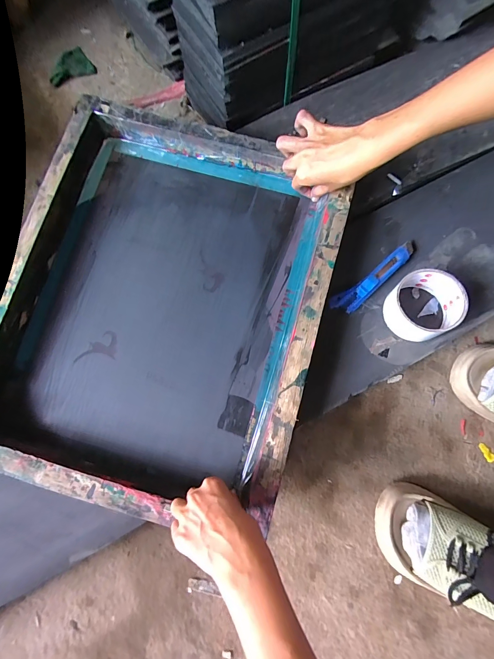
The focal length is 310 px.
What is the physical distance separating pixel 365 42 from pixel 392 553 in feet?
2.456

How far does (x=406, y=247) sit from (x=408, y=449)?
28.6cm

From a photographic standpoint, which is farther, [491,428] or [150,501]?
[491,428]

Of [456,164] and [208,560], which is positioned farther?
[456,164]

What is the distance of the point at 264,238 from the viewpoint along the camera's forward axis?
44.0cm

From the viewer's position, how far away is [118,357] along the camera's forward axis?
41.8 centimetres

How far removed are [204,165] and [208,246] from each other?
0.130m

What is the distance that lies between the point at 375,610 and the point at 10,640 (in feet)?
1.557

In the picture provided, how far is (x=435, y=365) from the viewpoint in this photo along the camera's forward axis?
0.465 meters

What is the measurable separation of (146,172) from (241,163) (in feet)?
0.468

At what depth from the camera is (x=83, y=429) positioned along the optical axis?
401 mm

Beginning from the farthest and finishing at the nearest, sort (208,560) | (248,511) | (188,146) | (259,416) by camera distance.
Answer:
1. (188,146)
2. (259,416)
3. (248,511)
4. (208,560)

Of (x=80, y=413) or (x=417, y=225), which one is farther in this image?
(x=417, y=225)

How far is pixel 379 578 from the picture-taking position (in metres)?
0.406

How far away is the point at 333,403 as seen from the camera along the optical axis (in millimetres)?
405

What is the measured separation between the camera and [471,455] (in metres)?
0.435

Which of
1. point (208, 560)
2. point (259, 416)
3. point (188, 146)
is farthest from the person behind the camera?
point (188, 146)

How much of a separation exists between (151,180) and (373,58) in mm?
433

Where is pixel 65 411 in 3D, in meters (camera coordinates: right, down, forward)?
(-0.239, 0.108, 0.408)

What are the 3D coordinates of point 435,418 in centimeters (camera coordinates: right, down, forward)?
(27.3, 12.9, 44.8)

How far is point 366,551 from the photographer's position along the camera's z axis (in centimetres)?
41.2

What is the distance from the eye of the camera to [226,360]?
416 millimetres

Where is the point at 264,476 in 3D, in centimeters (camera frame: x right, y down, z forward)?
(2.0, 16.7, 35.1)
